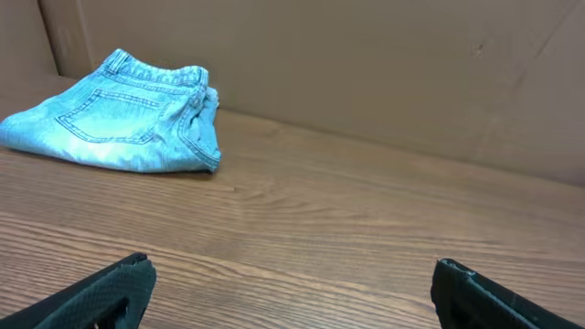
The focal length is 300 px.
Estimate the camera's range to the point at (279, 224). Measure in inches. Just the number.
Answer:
14.0
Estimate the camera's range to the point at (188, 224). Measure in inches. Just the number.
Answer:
12.9
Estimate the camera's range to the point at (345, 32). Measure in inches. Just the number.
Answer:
20.0
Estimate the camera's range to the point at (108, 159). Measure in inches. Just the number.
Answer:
14.6
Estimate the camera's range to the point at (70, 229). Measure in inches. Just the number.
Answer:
11.4
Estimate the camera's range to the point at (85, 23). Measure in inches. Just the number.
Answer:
21.9
